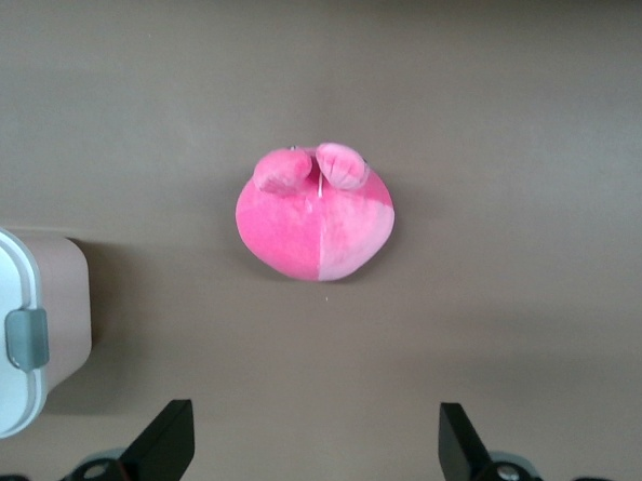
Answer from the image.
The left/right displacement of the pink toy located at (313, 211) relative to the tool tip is 2 centimeters to the left.
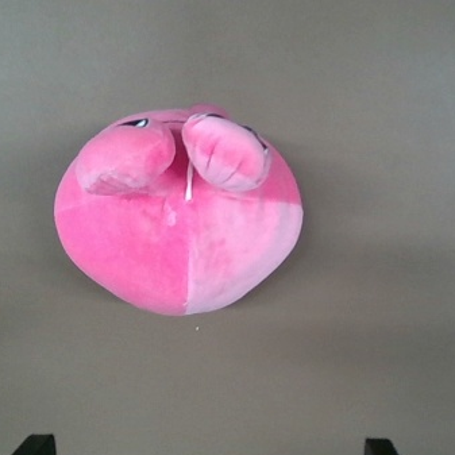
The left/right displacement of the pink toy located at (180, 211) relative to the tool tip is 3 centimeters to the left.
